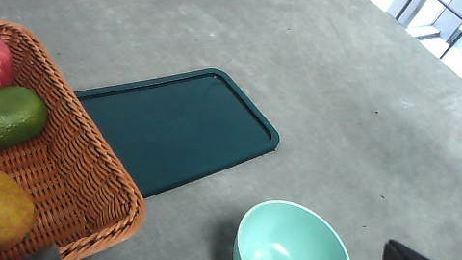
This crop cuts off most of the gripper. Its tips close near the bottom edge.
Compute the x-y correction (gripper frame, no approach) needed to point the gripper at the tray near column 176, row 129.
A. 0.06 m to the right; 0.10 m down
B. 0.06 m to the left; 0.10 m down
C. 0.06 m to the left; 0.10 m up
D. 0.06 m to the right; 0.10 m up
B.
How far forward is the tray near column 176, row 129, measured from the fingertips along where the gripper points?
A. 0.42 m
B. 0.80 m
A.
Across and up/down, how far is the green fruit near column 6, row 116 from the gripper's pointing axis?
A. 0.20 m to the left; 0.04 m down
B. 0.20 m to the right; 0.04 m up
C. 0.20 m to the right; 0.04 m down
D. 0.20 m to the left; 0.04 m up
A.
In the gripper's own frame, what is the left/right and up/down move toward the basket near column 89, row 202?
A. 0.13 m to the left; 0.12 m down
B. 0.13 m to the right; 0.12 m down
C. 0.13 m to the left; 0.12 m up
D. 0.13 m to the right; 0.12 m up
A.
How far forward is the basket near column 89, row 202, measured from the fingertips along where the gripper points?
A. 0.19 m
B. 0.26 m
B.
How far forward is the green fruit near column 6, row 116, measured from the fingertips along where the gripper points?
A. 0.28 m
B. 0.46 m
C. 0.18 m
A.
